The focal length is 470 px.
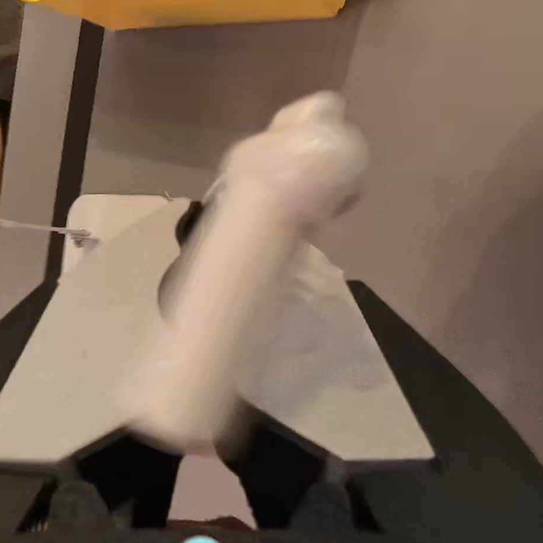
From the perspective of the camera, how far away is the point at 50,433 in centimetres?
6.4

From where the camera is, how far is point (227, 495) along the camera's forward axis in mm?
376

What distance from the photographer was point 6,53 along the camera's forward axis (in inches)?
76.71

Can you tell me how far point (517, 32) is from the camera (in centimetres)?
27.8

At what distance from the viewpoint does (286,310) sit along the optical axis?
0.295 ft

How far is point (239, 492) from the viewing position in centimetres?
37.0

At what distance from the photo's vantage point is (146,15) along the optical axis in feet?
1.29
